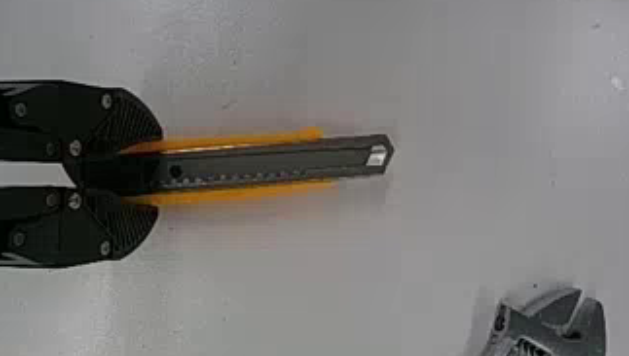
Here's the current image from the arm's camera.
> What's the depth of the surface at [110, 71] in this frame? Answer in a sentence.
The estimated depth of the surface at [110, 71] from the camera is 0.205 metres.
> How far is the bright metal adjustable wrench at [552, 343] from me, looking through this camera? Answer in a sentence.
From where the picture was taken, the bright metal adjustable wrench at [552, 343] is about 0.203 metres away.
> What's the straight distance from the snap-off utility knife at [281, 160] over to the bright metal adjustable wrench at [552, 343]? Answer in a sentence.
In the real scene, the snap-off utility knife at [281, 160] and the bright metal adjustable wrench at [552, 343] are separated by 0.152 metres, point to point.
